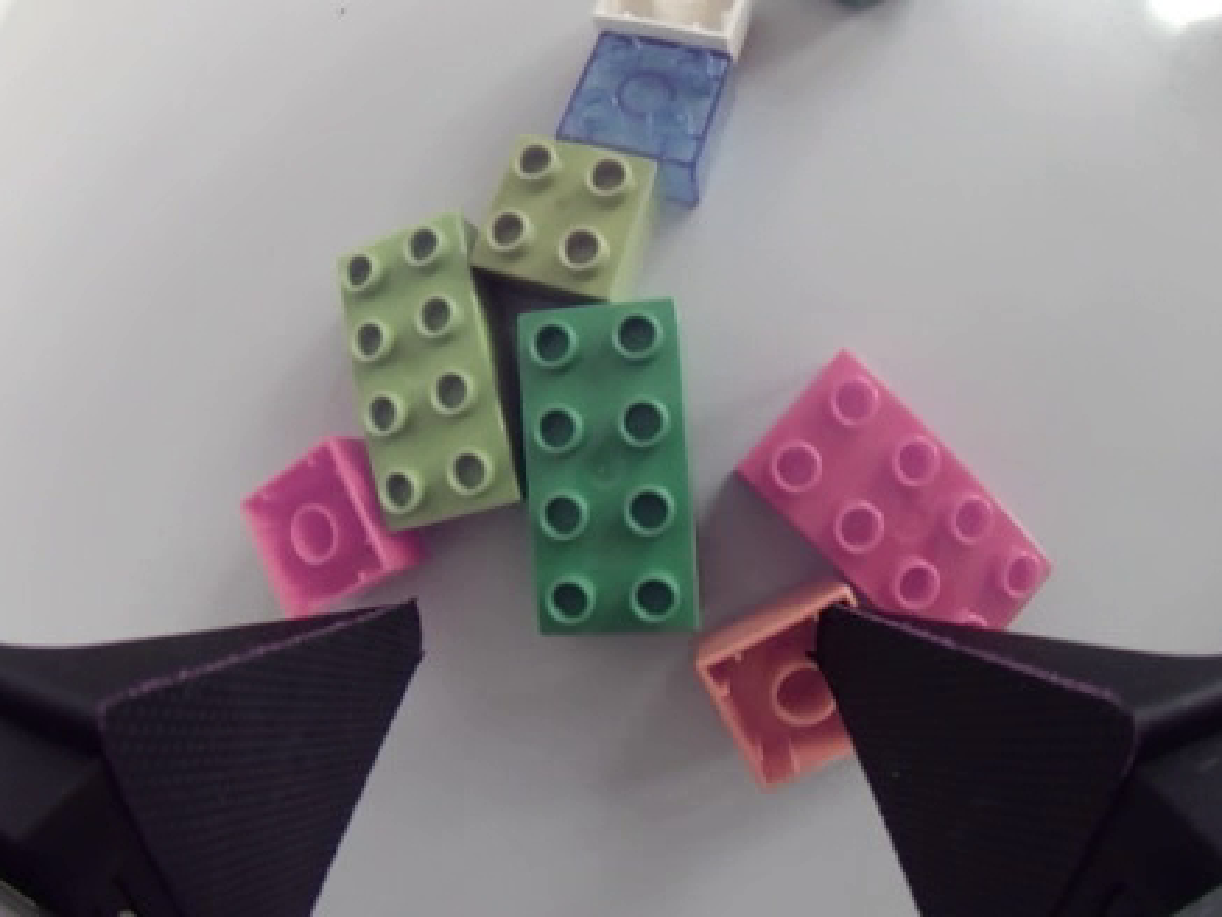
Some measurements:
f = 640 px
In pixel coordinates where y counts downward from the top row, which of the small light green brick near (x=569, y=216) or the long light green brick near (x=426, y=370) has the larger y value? the long light green brick
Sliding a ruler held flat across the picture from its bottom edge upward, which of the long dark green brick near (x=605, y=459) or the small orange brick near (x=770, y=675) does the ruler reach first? the small orange brick
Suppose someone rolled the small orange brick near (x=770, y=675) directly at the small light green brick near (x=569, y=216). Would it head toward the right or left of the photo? left
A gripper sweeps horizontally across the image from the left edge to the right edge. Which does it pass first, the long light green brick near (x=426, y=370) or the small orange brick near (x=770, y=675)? the long light green brick
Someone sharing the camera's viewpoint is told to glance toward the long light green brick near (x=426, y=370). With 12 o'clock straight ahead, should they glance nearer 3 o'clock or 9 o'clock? 9 o'clock
